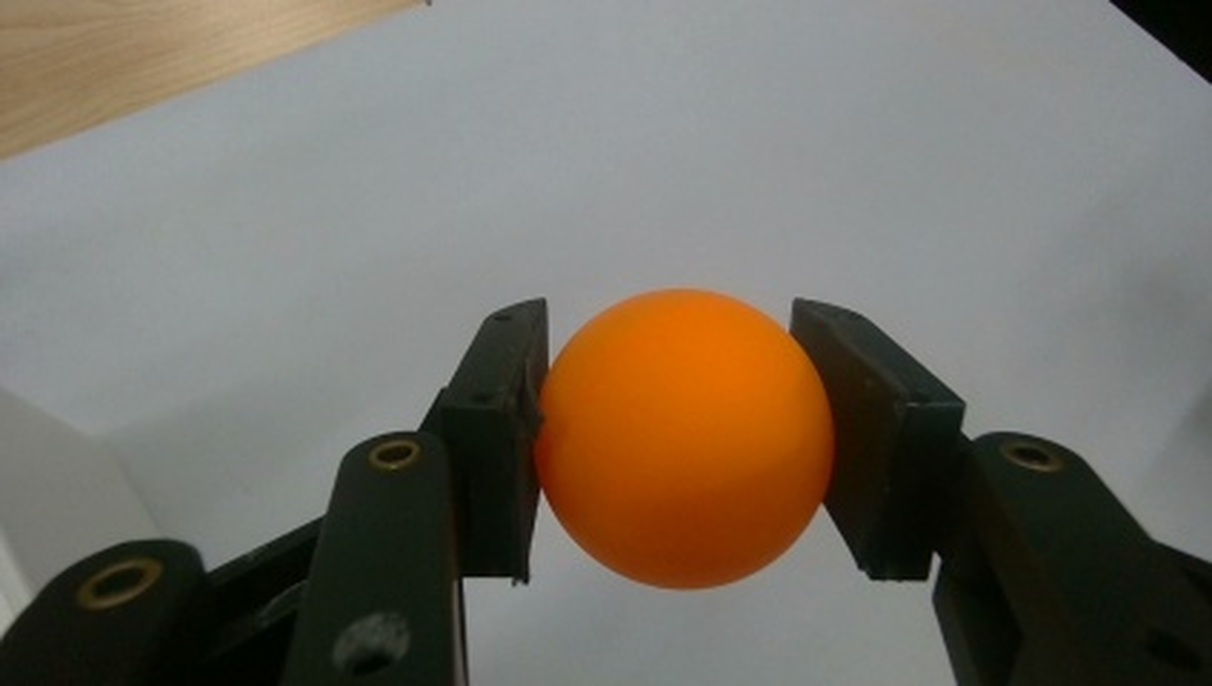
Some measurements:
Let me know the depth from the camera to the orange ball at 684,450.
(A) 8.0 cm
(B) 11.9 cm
A
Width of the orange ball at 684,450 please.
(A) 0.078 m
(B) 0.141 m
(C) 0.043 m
C
